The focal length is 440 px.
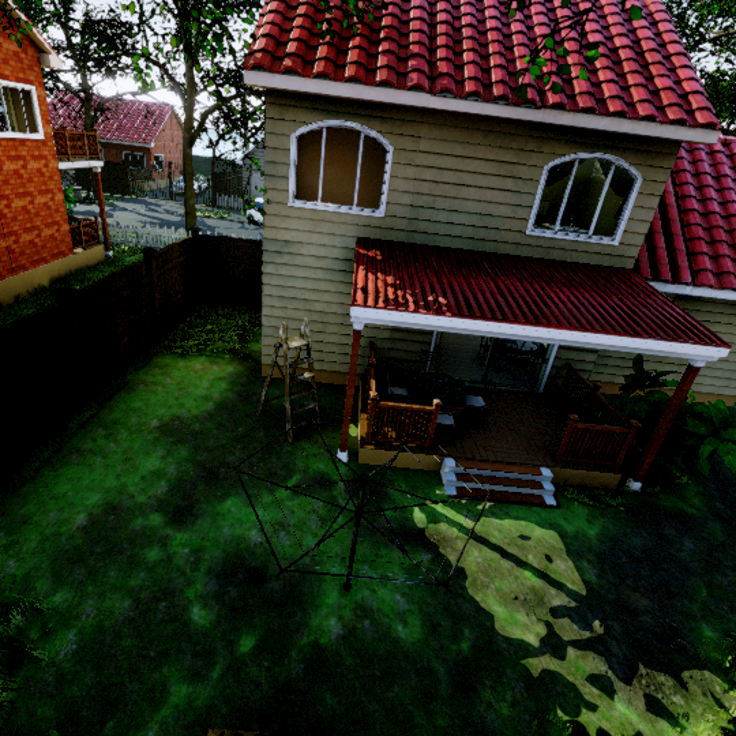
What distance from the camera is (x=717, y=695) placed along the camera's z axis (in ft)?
17.4

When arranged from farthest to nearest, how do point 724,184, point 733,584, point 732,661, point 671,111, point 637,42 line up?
point 724,184 > point 637,42 > point 671,111 > point 733,584 > point 732,661

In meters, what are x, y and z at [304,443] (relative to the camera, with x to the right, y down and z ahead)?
(-1.26, 1.50, 8.58)

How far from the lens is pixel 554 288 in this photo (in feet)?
27.0

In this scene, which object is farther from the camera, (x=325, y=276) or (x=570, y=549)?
(x=325, y=276)

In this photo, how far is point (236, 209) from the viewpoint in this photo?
3450cm

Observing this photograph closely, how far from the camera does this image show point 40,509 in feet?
20.8

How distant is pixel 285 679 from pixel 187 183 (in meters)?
22.6

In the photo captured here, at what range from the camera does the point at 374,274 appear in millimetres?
7693

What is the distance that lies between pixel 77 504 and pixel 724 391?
50.8 ft

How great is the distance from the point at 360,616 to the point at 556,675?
240 centimetres

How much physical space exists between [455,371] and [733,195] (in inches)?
328

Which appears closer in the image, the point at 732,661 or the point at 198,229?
the point at 732,661

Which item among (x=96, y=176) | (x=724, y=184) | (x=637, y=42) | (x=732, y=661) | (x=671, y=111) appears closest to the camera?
(x=732, y=661)

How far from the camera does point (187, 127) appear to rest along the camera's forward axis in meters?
20.5

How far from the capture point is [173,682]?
4.59 meters

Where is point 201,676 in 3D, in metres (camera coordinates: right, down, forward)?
(-1.82, 3.36, 4.67)

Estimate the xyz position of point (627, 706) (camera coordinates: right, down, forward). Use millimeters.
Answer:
(2941, 3849, 5038)

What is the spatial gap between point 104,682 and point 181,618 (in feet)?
3.03

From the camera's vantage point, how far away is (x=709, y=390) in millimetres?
12341

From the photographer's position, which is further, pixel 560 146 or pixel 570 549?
pixel 560 146

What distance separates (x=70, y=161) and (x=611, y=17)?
1654 centimetres

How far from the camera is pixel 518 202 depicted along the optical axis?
356 inches
